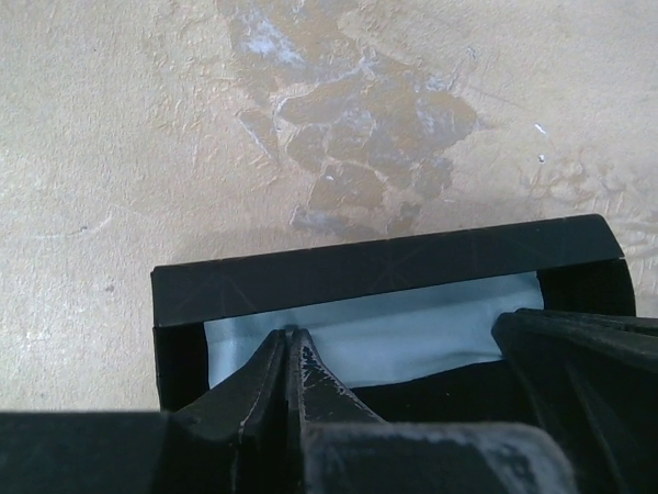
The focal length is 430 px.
**By how much should the gripper move forward to bring its tips level with the light blue cloth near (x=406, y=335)?**
0.7 centimetres.

**Can you confirm the jaws are lined up with the light blue cloth to within 3 centimetres?
[A] Yes
[B] No**
B

